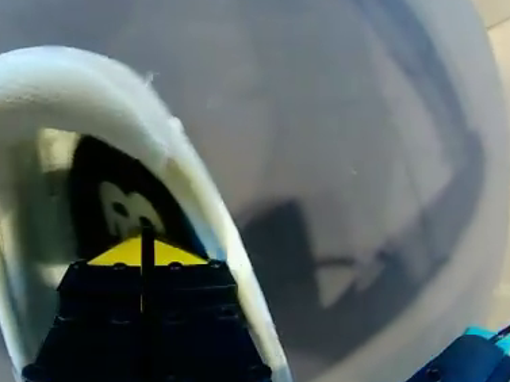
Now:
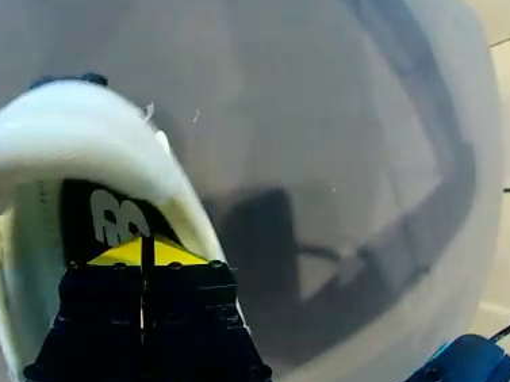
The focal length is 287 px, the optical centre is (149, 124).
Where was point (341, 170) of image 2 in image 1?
[354, 159]
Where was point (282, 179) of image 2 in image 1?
[295, 172]
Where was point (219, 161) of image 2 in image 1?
[230, 157]
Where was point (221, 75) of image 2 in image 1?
[226, 68]
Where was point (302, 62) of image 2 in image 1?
[306, 53]
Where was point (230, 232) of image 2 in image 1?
[245, 230]
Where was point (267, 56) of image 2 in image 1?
[271, 47]
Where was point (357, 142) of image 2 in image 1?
[367, 131]
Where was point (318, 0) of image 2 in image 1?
out of view
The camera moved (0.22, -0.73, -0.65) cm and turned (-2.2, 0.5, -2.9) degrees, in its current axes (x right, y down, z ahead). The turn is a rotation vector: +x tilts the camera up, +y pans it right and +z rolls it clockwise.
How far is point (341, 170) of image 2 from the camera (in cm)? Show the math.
Match in image 1: (354, 159)
Lens distortion: too large to triangulate
Depth by eye ≈ 17.7 cm
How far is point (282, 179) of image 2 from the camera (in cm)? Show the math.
Match in image 1: (295, 172)
Lens distortion: too large to triangulate
Depth by eye ≈ 17.3 cm
